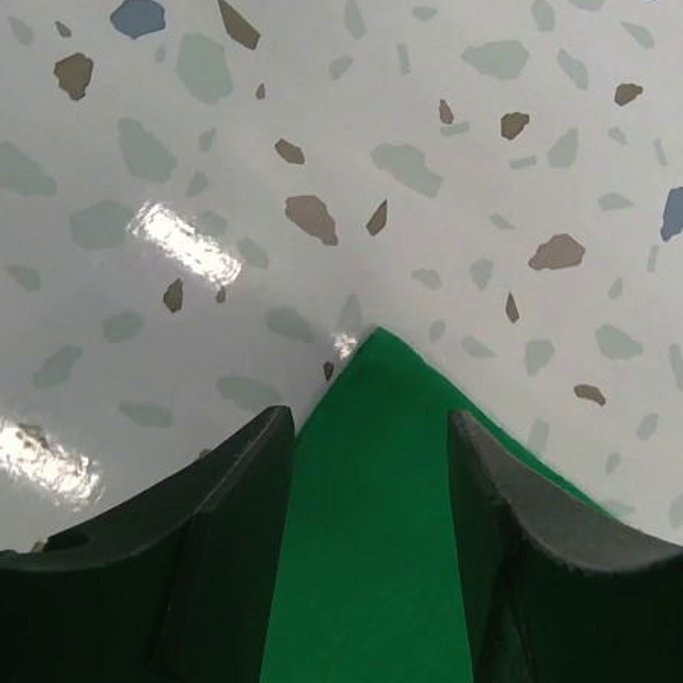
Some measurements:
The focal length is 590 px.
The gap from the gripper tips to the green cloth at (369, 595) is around 3.5 inches.
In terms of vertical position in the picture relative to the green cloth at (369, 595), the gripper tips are further up.
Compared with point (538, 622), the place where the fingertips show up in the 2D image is higher.
